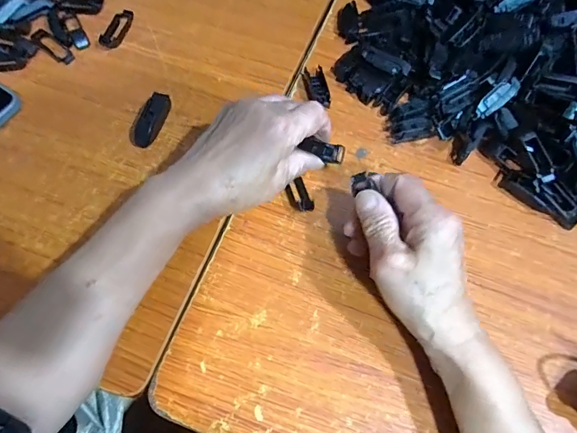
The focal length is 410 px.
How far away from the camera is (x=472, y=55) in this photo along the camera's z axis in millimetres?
413

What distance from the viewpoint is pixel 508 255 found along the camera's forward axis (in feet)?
1.170

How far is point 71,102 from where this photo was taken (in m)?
0.419

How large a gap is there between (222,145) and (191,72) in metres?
0.177

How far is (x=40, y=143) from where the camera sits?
403mm

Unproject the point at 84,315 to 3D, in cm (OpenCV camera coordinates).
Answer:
(-13.5, 6.5, 27.2)

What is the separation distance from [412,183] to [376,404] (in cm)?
16.4

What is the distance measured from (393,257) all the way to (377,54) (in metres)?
0.229

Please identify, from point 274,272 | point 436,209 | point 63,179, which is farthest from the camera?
point 63,179

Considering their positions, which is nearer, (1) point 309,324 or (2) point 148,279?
(2) point 148,279

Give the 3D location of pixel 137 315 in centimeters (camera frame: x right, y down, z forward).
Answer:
(-11.9, 7.8, 32.5)

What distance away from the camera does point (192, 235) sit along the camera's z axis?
35.6 centimetres

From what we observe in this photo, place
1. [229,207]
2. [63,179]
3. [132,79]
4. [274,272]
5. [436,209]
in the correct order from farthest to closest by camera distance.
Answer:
[132,79] > [63,179] > [274,272] > [229,207] > [436,209]

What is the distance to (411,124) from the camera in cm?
38.9

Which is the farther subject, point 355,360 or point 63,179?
point 63,179

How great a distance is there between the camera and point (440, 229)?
0.265 meters

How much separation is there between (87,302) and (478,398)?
10.16 inches

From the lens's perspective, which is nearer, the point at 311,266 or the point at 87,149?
the point at 311,266

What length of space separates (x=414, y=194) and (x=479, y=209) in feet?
0.427

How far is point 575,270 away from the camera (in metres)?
0.355

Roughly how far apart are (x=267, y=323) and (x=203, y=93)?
243mm

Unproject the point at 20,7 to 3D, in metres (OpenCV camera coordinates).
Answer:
(-0.282, -0.220, 0.433)

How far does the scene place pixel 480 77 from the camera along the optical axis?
0.404 meters
